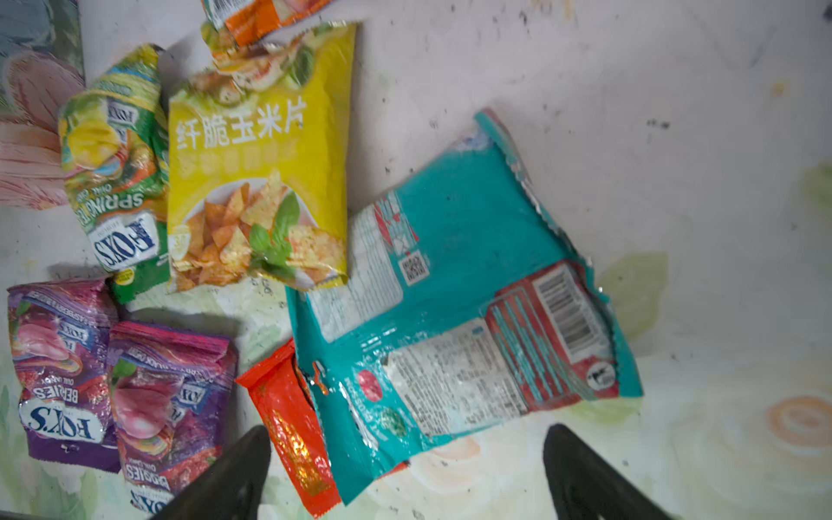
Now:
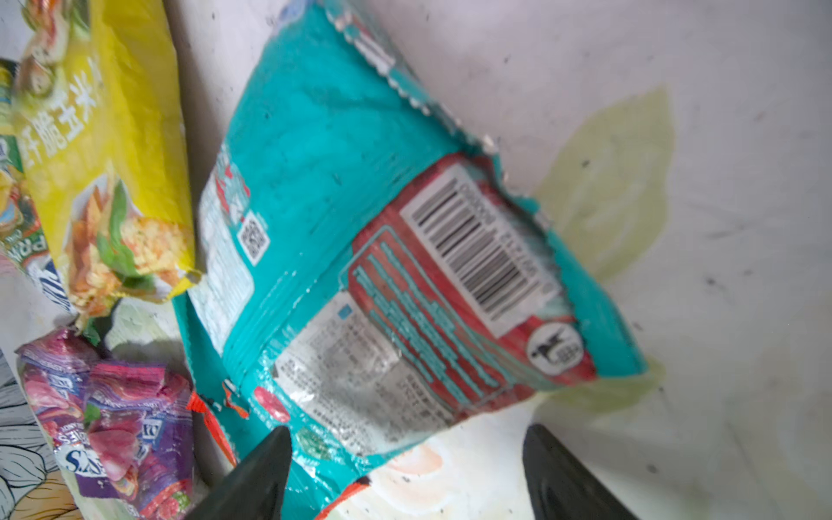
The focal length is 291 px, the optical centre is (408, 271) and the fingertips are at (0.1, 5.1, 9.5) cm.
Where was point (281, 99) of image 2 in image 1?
[461, 193]
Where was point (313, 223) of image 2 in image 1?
[471, 273]
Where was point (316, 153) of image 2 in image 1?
[483, 234]
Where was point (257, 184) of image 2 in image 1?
[428, 236]
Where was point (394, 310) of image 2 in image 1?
[511, 336]
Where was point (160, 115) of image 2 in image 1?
[340, 158]
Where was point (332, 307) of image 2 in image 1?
[469, 326]
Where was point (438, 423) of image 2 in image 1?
[514, 412]
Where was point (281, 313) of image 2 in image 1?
[420, 322]
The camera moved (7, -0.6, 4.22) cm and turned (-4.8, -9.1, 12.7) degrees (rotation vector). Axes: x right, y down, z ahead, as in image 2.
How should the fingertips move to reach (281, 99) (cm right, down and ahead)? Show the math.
In image 1: (461, 193)
Lens distortion: small
With the camera's turn undone = (461, 193) rotated by (4.8, 9.1, -12.7) degrees = (490, 147)
Parallax in x = 490 - 281 = 209 px
Pixels from centre = 490 - 408 = 82 px
Depth = (focal length × move right - pixels from centre × move ahead) / parallax = (291 × 7 - 82 × 4.22) / 209 = (2037 - 346.04) / 209 = 1690.96 / 209 = 8.1 cm
Right of the camera ≈ -3.6 cm
Down from the camera ≈ -4.5 cm
Offset = (right, down, depth) - fingertips = (-3.6, -4.5, 8.1) - (0.1, 5.1, 9.5) = (-3.7, -9.6, -1.4) cm
Is that point where the fingertips would close? no
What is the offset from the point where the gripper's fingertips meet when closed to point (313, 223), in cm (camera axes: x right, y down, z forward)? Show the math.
In image 1: (471, 273)
Lens distortion: small
With the camera's turn undone = (471, 273) rotated by (4.8, 9.1, -12.7) degrees = (518, 228)
Parallax in x = 518 - 313 = 205 px
Pixels from centre = 518 - 408 = 110 px
Depth = (focal length × move right - pixels from centre × move ahead) / parallax = (291 × 7 - 110 × 4.22) / 205 = (2037 - 464.2) / 205 = 1572.8 / 205 = 7.7 cm
Right of the camera = (x - centre x) × depth / focal length = (313 - 408) × 7.7 / 291 = -2.5 cm
Down from the camera = (y - centre y) × depth / focal length = (223 - 271) × 7.7 / 291 = -1.3 cm
Offset = (right, down, depth) - fingertips = (-2.5, -1.3, 7.7) - (0.1, 5.1, 9.5) = (-2.6, -6.4, -1.8) cm
Is that point where the fingertips would close? no
